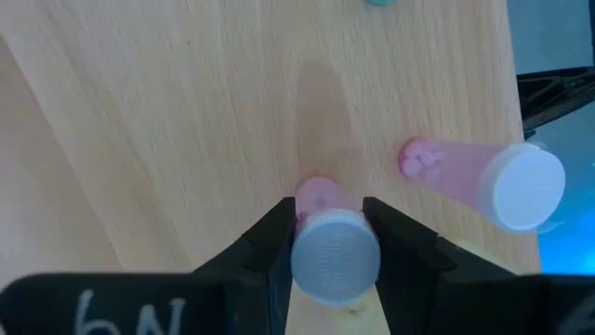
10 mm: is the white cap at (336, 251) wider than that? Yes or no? yes
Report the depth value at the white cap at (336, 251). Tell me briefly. About 82 mm.
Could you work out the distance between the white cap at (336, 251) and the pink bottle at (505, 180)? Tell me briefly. approx 54 mm
